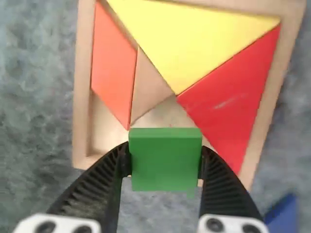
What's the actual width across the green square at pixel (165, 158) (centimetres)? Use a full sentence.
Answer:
From the image, the width of the green square at pixel (165, 158) is estimated at 3.8 cm.
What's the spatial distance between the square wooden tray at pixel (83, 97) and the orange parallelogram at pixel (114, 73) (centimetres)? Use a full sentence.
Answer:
The 3D distance between the square wooden tray at pixel (83, 97) and the orange parallelogram at pixel (114, 73) comes to 2.7 cm.
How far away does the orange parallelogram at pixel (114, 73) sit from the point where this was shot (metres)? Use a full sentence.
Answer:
The z-distance from the camera to the orange parallelogram at pixel (114, 73) is 0.133 m.
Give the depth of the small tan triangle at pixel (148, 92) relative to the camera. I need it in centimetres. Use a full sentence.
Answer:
The depth of the small tan triangle at pixel (148, 92) is 13.6 cm.
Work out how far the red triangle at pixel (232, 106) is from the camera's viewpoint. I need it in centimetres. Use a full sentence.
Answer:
The red triangle at pixel (232, 106) appears at a camera distance of 13.3 cm.
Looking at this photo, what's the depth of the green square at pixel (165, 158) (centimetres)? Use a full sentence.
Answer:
The green square at pixel (165, 158) has a depth from the camera of 11.7 cm.
